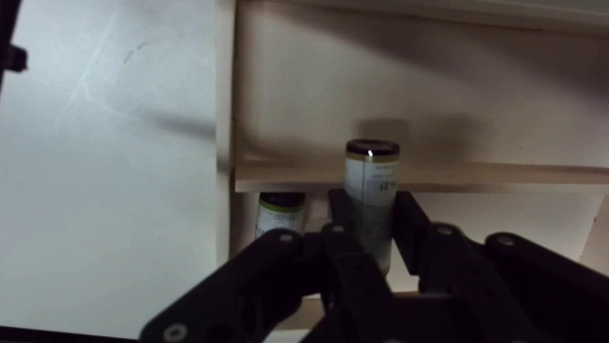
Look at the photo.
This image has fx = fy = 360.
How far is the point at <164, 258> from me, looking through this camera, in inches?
8.0 in
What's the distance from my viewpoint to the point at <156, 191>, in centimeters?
18.9 cm
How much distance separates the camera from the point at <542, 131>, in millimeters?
218 mm
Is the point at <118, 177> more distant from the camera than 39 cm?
No
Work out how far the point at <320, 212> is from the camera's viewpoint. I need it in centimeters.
20.8 cm
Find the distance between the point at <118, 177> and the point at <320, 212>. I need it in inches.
4.2 in
